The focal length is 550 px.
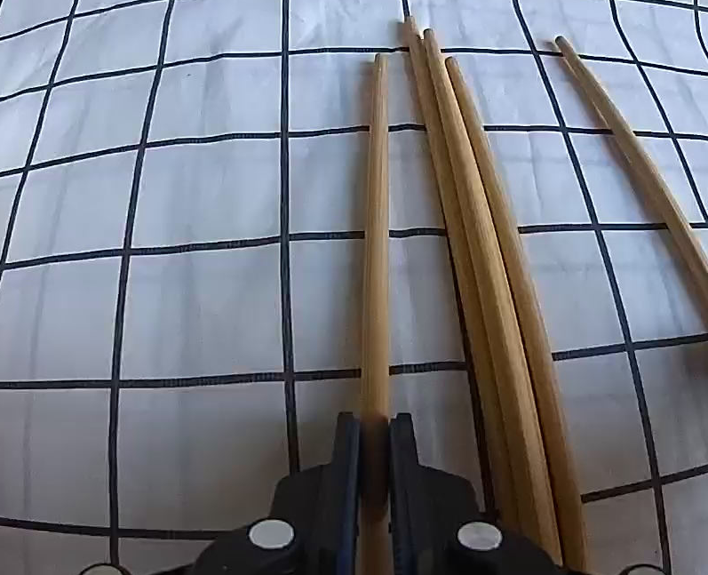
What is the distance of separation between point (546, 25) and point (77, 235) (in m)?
0.189

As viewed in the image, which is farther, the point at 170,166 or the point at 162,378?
the point at 170,166

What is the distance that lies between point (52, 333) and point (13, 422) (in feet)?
0.092

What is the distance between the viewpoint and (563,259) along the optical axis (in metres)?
0.148

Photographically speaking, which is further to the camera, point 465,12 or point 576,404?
point 465,12

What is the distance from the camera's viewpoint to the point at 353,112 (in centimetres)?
16.9

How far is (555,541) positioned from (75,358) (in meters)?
0.131

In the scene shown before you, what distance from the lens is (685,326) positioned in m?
0.140

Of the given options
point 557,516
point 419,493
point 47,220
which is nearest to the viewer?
point 419,493

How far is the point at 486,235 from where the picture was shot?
0.144 meters

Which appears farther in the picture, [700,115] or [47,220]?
[700,115]

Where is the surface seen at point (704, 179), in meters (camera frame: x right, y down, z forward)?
(0.126, -0.039, 0.163)

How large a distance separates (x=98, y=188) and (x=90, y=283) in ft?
0.109

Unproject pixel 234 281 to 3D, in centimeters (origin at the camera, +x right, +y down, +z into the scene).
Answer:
(-3.2, -0.2, 14.4)

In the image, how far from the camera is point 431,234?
0.494ft

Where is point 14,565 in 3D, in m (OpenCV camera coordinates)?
(-0.091, 0.073, 0.110)

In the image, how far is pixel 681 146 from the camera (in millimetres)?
169

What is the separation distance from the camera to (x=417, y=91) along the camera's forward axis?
6.84 inches

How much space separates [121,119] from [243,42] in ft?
0.173

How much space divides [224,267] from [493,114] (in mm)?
100

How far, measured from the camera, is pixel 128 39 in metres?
0.184

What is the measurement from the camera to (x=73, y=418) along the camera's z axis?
0.127m

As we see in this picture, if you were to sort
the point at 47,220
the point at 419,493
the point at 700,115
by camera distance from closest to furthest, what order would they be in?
1. the point at 419,493
2. the point at 47,220
3. the point at 700,115
